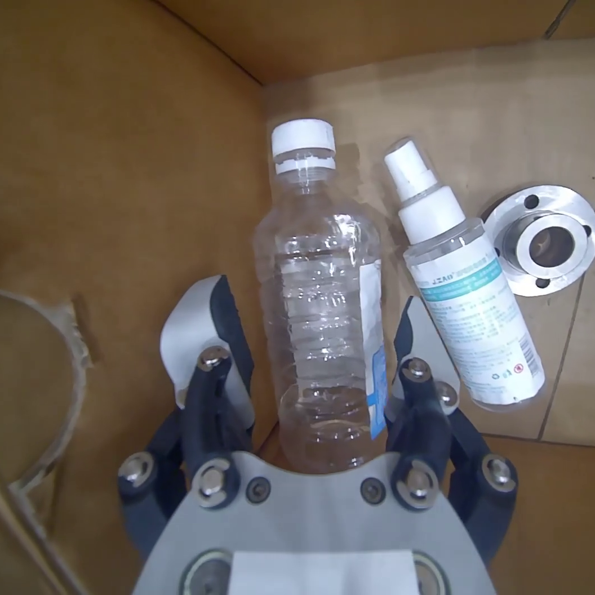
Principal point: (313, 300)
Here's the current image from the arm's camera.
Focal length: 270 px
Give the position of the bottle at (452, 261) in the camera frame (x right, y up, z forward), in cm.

5.9, 1.7, 11.9

